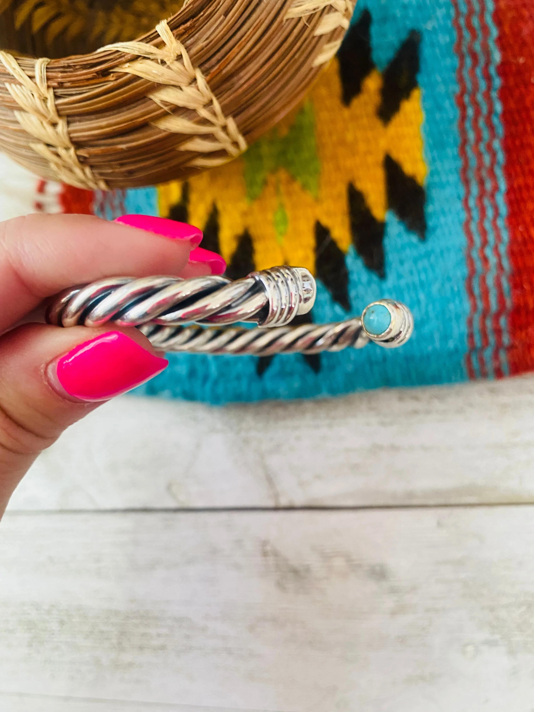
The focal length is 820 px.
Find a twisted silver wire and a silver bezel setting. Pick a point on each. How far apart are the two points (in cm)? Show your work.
Twisted silver wire: at (220, 309), depth ~ 11.4 cm
Silver bezel setting: at (395, 325), depth ~ 13.0 cm
Difference in the image plane ~ 2.7 cm
Depth difference = 13.0 - 11.4 = 1.6 cm
Total distance = sqrt(difference in the image plane**2 + depth difference**2) = sqrt(2.7**2 + 1.6**2) = 3.1 cm
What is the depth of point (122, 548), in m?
0.173
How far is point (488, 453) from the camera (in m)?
0.162
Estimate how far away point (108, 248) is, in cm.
12.9
